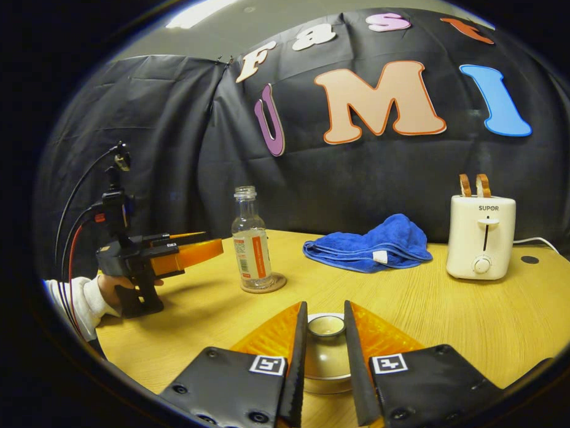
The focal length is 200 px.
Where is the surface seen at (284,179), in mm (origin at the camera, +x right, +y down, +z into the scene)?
(-4, -147, 745)

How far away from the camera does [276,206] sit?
2.650 ft

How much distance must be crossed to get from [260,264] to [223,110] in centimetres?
96.9

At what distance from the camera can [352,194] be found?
603 mm

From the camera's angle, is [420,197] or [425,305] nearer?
[425,305]

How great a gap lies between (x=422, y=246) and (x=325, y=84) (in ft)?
2.264

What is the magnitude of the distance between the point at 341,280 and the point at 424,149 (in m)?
0.462

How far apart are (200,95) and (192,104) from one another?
0.088m

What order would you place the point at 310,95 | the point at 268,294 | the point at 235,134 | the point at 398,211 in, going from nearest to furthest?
the point at 268,294 → the point at 398,211 → the point at 310,95 → the point at 235,134

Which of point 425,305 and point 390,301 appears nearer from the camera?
point 425,305

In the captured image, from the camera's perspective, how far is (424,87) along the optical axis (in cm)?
35.9

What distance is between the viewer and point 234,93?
0.842 m

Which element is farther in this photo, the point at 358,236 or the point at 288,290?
the point at 358,236

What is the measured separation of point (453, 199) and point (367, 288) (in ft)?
0.874

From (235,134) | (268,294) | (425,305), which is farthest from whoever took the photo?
(235,134)

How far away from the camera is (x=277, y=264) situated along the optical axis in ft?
1.606

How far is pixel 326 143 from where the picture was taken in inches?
23.76

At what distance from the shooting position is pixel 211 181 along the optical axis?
41.23 inches

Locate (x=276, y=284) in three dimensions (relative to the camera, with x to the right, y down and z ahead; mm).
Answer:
(-22, 154, 362)

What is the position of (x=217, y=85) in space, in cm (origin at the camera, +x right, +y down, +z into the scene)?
(-51.1, -94.6, 99.3)

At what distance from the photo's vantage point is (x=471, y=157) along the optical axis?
0.339m

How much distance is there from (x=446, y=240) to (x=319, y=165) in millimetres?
506

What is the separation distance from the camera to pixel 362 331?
9.0cm
